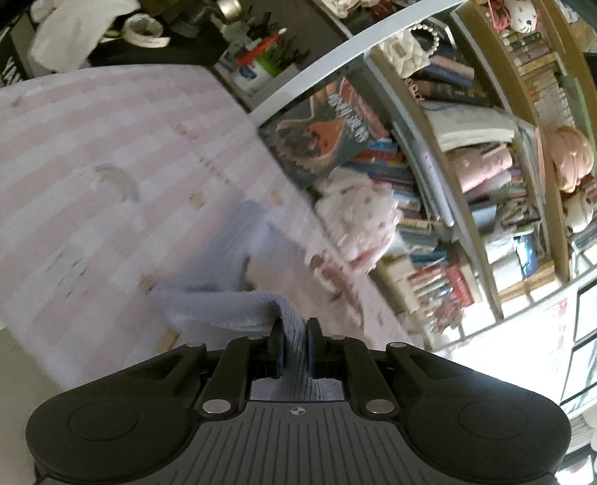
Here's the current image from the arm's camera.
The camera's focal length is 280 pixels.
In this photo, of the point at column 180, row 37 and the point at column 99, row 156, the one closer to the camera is the point at column 99, row 156.
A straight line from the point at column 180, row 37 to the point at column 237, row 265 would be 18.8 inches long.
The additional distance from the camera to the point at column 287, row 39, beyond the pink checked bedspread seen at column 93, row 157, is 17.2 inches.
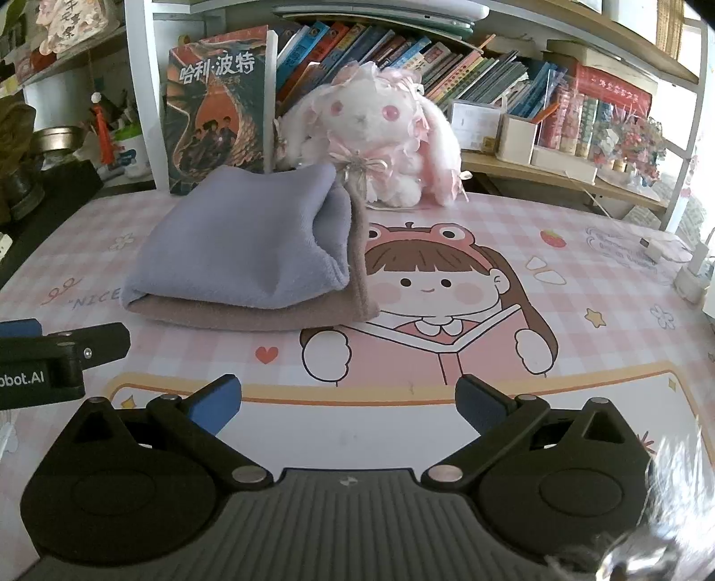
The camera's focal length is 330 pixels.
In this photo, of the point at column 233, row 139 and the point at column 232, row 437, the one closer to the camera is the point at column 232, row 437.
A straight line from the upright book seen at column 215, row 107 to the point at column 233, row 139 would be 2.2 inches long.
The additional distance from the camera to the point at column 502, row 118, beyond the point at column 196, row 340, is 7.4 inches.
